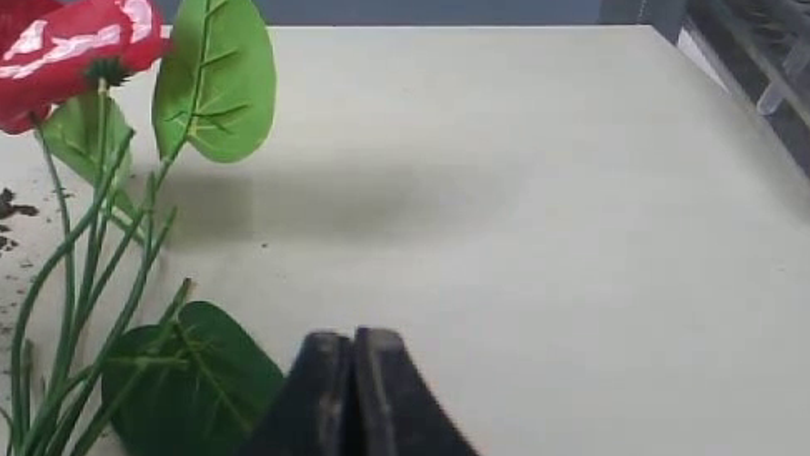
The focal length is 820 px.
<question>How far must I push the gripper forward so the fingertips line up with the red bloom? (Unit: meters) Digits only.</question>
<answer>0.345</answer>
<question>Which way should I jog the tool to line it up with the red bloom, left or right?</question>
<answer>left</answer>
